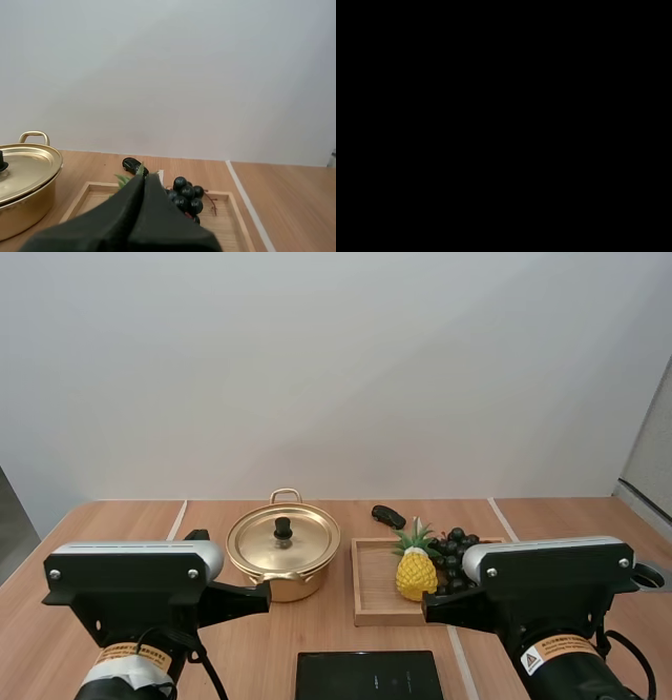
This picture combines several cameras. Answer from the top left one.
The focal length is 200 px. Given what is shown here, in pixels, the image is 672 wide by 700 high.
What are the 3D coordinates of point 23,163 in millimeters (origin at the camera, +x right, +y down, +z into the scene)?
(-229, 55, 314)

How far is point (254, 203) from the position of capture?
37.1cm

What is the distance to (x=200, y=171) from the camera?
0.46 m

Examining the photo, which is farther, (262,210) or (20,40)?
(20,40)

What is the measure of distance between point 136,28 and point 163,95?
0.15 metres

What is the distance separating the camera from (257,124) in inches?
18.73

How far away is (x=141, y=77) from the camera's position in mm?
440

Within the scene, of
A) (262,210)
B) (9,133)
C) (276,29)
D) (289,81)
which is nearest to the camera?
(262,210)

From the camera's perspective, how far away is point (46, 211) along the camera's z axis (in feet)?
1.03

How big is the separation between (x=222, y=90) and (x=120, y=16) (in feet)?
0.85

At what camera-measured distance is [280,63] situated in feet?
1.39

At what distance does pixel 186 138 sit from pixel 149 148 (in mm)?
94

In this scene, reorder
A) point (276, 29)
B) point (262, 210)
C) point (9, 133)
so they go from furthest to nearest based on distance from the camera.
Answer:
point (9, 133)
point (276, 29)
point (262, 210)

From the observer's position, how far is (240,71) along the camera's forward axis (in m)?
0.43

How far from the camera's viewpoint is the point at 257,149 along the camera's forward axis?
0.50 metres

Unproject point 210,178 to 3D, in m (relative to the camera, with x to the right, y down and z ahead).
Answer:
(0.088, 0.109, 0.437)

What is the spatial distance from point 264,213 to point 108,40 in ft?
1.45

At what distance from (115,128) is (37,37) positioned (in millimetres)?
246

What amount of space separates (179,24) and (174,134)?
0.785 feet

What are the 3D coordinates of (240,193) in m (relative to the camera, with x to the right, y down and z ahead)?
(0.140, 0.128, 0.397)

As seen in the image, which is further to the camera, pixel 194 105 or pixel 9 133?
pixel 9 133

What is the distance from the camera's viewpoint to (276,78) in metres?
0.44

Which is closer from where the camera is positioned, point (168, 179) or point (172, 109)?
point (168, 179)
